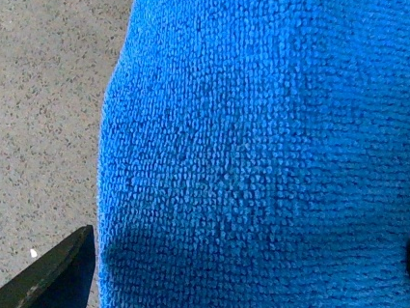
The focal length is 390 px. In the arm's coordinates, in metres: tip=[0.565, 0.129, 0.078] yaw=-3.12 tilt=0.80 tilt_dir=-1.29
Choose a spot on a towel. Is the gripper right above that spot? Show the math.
Towel: pixel (280, 146)
Where the gripper would land: (245, 242)
Gap right in the image ≈ 0.010 m
Gap up in the image ≈ 0.021 m
Image right, in the arm's axes = (cos(yaw), sin(yaw)) = (cos(-3.12), sin(-3.12)) = (-1.000, -0.022)
Image up, in the arm's axes = (-sin(yaw), cos(yaw)) = (0.022, -1.000)
Move = gap right * image right + gap up * image up = 0.010 * (-1.000, -0.022) + 0.021 * (0.022, -1.000) = (-0.010, -0.021) m
New position = tip + move = (0.565, 0.129) + (-0.010, -0.021) = (0.555, 0.108) m
Length of the move = sqrt((-0.010)^2 + (-0.021)^2) = 0.023 m
Lined up (within 0.02 m)? 0.023 >= 0.02, so no
